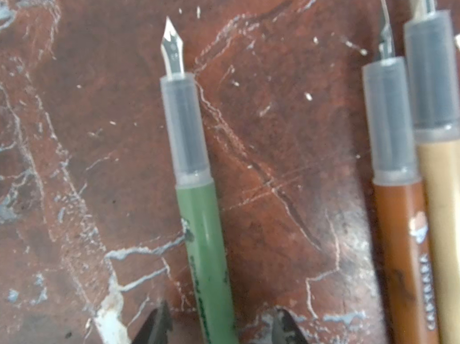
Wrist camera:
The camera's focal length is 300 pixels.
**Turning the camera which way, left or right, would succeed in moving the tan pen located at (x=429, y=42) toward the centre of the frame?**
right

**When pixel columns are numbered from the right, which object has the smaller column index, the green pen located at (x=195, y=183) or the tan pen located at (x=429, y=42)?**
the tan pen

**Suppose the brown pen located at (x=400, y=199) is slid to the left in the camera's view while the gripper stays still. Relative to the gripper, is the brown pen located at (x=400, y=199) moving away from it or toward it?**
toward it

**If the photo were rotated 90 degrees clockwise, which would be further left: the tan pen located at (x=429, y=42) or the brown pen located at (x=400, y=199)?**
the brown pen

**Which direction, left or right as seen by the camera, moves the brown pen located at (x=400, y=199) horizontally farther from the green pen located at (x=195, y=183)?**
right

